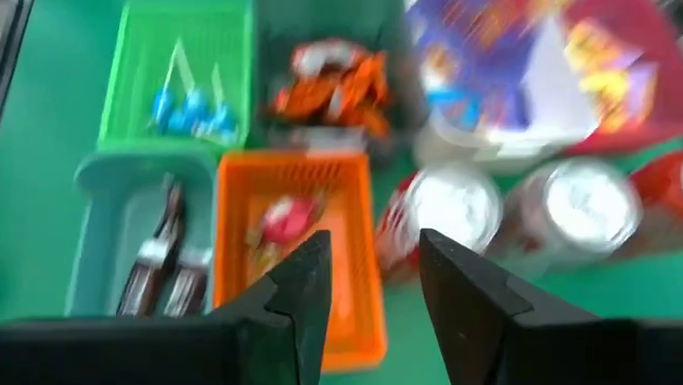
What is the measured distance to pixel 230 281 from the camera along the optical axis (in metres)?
0.256

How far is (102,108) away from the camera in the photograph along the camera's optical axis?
34.3 centimetres

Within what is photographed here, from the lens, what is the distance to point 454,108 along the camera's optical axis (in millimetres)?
342

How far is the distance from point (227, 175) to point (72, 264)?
15.5cm

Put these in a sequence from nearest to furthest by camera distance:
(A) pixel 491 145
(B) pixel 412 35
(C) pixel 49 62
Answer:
(A) pixel 491 145, (B) pixel 412 35, (C) pixel 49 62

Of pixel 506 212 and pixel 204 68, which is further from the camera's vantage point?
pixel 204 68

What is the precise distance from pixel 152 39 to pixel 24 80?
0.138m

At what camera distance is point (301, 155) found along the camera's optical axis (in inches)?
10.83

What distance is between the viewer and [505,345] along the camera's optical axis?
0.061 metres

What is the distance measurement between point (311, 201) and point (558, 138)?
205mm

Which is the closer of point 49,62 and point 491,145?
point 491,145

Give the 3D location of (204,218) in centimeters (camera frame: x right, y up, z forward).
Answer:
(-11.8, -2.2, 30.2)

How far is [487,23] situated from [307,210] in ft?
0.848

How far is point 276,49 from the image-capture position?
1.250 ft

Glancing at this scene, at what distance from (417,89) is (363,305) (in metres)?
0.179

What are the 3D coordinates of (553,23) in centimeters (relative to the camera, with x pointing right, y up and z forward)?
(19.8, 15.8, 32.6)

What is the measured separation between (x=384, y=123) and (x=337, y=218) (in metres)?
0.101

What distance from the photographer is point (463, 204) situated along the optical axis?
19.9cm

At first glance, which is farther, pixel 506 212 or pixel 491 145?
pixel 491 145

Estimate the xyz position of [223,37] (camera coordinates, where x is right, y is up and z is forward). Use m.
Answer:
(-0.119, 0.157, 0.355)

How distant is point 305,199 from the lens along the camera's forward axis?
1.026 feet

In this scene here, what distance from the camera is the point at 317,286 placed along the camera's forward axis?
7.5cm

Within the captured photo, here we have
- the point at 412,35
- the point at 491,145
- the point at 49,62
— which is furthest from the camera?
the point at 49,62
